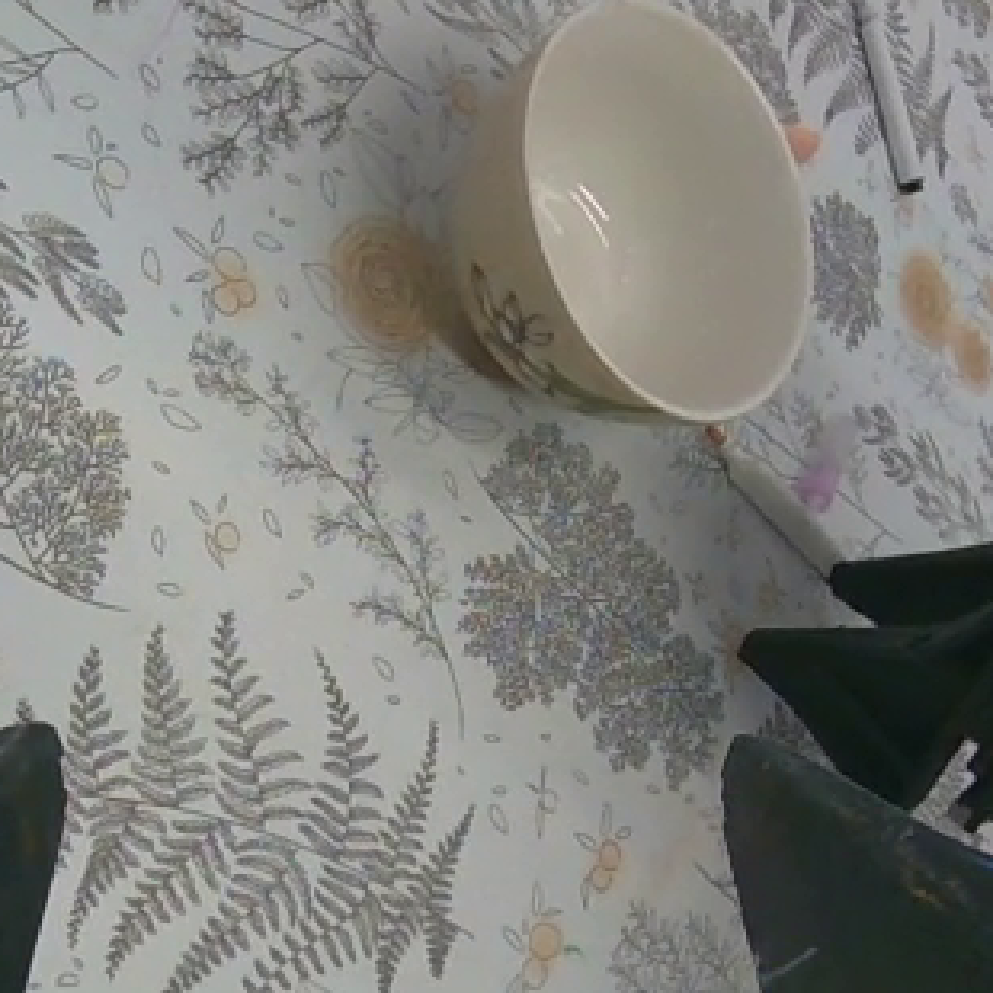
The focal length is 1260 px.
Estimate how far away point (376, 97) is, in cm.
36.2
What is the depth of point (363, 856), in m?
0.340
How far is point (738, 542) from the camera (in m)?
0.444
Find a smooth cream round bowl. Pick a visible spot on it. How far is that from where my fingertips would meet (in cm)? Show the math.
Where the fingertips would meet: pixel (389, 766), depth ~ 14.9 cm
Smooth cream round bowl: pixel (629, 200), depth ~ 38.1 cm
Ahead = object depth - fingertip depth = 38.1 - 14.9 = 23.2 cm
Right of the fingertips ~ 7.1 cm
Down from the fingertips ~ -14.4 cm
Straight-line distance = sqrt(ahead**2 + right**2 + down**2) = sqrt(23.2**2 + 7.1**2 + (-14.4)**2) = 28.2 cm
